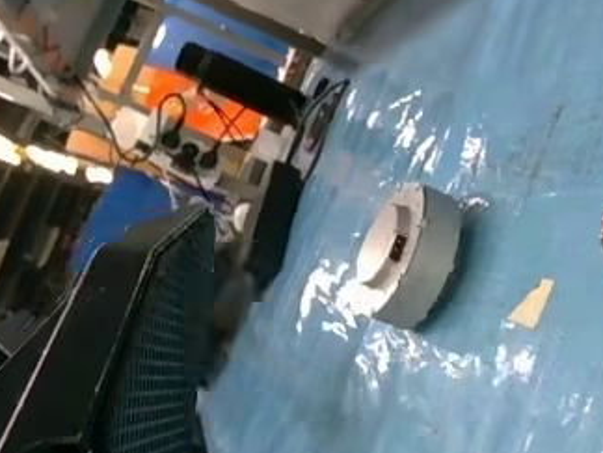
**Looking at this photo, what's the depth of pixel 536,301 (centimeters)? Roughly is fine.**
33cm

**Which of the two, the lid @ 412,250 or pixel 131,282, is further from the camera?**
the lid @ 412,250

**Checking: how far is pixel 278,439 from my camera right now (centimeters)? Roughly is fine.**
63cm

